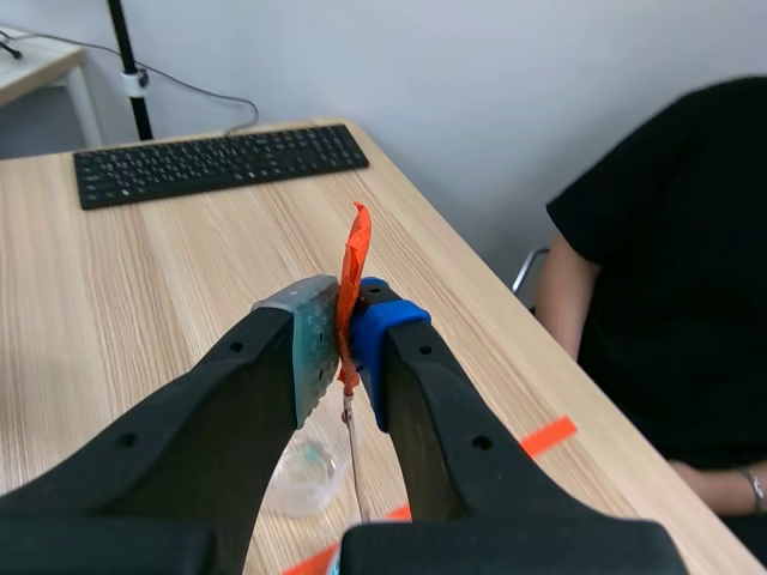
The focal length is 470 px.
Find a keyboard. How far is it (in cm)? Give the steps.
Pixel: (115, 176)
Opposite edges: (76, 181), (355, 142)
Size in the image = sqrt((355 - 76)^2 + (181 - 142)^2) = 282 px
Physical size ≈ 41.8 cm
Distance from the camera = focal length * physical size / size in the image = 470 * 41.8 / 282 = 69.7 cm
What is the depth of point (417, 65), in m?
0.793
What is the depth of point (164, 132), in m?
0.980
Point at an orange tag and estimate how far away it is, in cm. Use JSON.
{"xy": [348, 298], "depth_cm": 12.0}
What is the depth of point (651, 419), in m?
0.644
